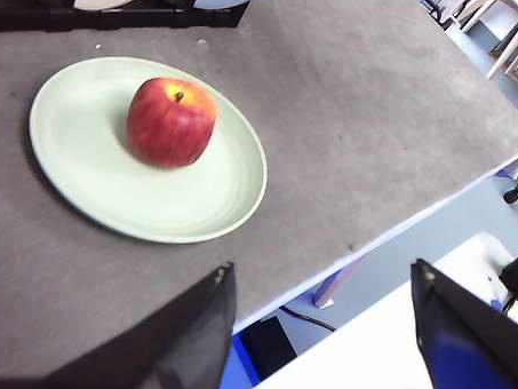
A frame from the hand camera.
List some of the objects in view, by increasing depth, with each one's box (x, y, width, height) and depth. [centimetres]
1. red apple: [126, 78, 91, 90], 41.2 cm
2. light green plate: [30, 57, 236, 186], 43.7 cm

